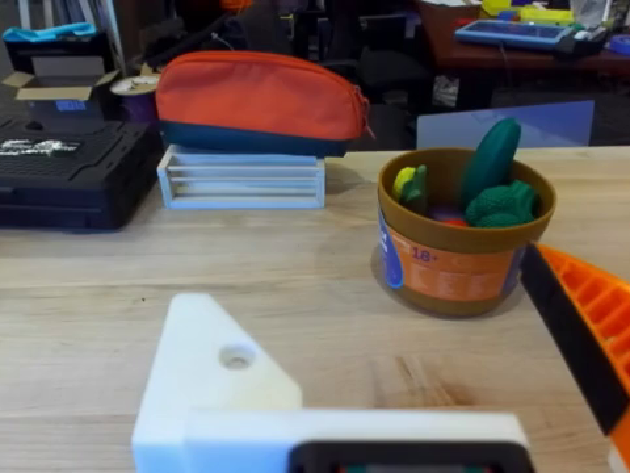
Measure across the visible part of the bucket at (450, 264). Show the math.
Actual size ≈ 12.0 cm
Opposite edges: (381, 232), (542, 232)
Apparent size = 542 - 381 = 161 px
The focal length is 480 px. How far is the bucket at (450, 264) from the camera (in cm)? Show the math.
Distance = focal length * actual size / apparent size = 480 * 12.0 / 161 = 35.8 cm
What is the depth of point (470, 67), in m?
1.429
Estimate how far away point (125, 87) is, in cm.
281.9
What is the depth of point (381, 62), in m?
2.429
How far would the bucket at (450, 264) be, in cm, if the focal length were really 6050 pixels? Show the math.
Distance = focal length * actual size / apparent size = 6050 * 12.0 / 161 = 450.9 cm
